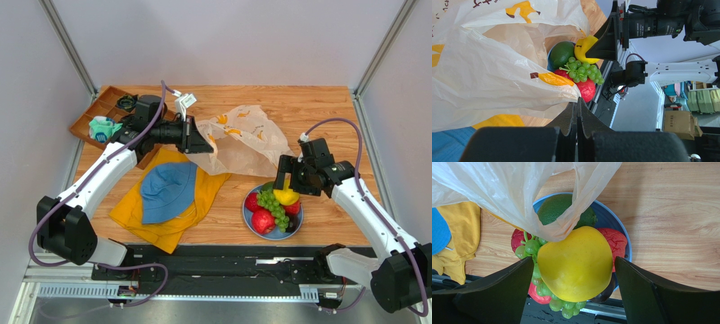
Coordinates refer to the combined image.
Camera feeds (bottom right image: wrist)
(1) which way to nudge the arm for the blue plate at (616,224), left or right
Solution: Going by the photo, right.
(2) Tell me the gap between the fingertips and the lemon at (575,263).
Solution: It's 27 millimetres.
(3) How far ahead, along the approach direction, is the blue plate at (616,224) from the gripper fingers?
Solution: Roughly 66 millimetres.
